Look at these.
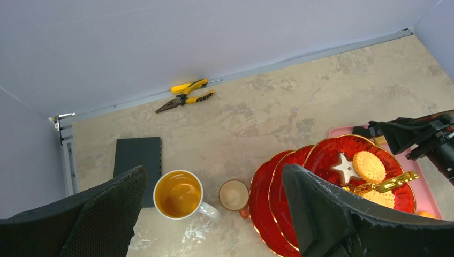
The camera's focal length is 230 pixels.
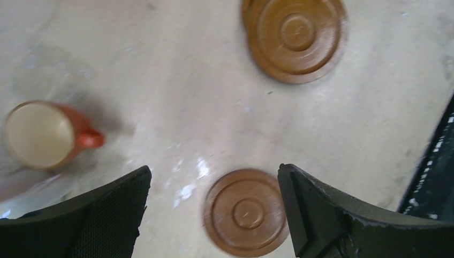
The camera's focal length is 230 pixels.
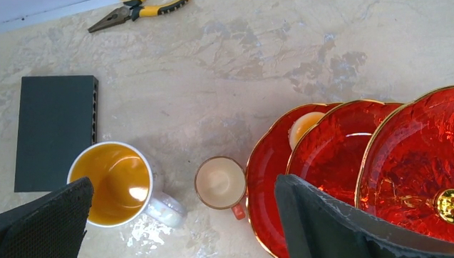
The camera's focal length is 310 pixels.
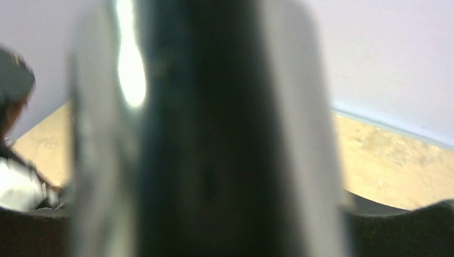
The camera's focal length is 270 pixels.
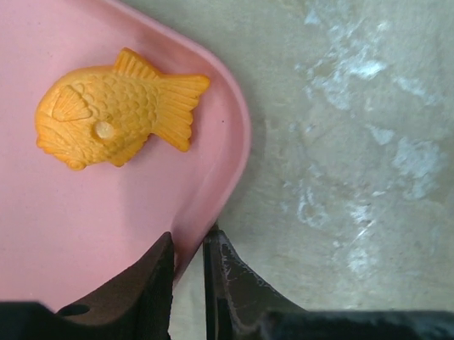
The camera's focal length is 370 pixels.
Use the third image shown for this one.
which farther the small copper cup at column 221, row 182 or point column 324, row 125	the small copper cup at column 221, row 182
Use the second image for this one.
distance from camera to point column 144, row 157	272 millimetres
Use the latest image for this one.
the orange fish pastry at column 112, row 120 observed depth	121 millimetres
